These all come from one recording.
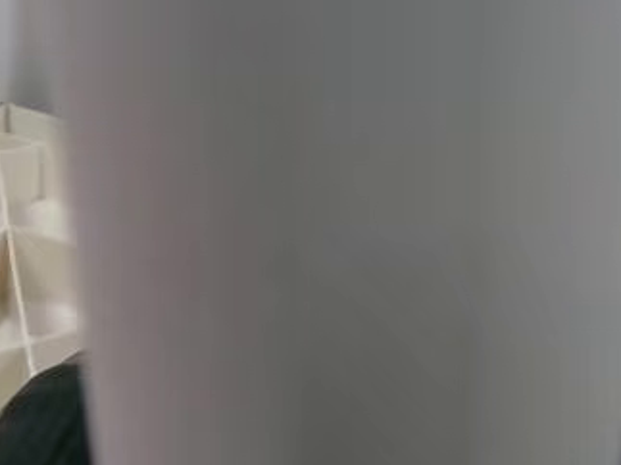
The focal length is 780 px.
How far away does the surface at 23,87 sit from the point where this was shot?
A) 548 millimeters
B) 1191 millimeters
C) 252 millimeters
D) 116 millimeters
A
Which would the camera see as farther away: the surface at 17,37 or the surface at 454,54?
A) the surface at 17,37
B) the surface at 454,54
A
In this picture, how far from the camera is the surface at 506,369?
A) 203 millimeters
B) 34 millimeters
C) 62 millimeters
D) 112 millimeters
C
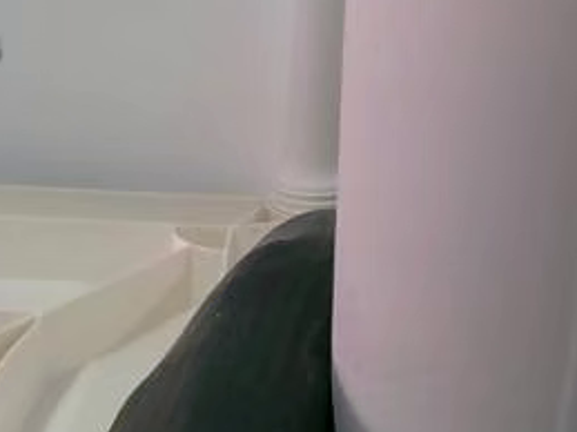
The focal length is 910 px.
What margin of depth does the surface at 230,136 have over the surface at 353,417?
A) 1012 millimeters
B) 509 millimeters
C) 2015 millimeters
B
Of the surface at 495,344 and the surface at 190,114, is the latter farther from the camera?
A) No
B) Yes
B
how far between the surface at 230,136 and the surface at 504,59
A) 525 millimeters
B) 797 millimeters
A
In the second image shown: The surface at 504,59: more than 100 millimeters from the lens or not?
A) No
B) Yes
A
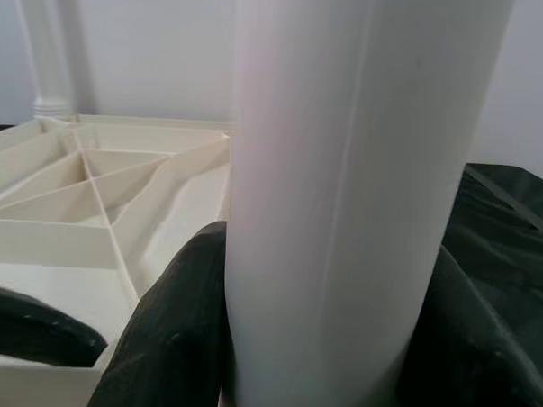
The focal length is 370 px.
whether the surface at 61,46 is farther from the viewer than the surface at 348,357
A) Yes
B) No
A
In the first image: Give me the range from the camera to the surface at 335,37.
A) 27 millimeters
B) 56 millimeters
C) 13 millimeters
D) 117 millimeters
B
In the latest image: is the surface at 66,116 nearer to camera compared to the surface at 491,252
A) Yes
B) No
B
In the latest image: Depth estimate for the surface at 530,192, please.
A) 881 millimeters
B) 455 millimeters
B
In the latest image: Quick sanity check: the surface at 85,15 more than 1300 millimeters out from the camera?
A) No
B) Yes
A
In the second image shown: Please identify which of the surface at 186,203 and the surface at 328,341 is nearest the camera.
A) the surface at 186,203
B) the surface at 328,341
B
